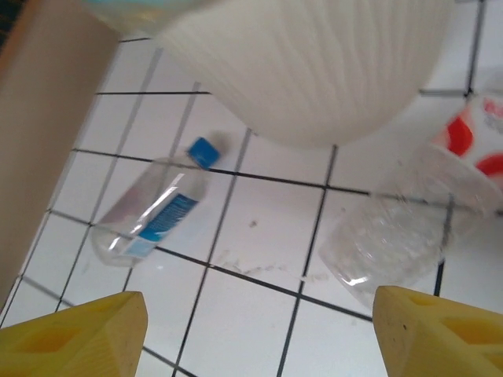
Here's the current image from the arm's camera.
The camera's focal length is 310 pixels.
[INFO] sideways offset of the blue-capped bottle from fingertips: 11.3cm left
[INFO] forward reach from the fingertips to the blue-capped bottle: 20.2cm
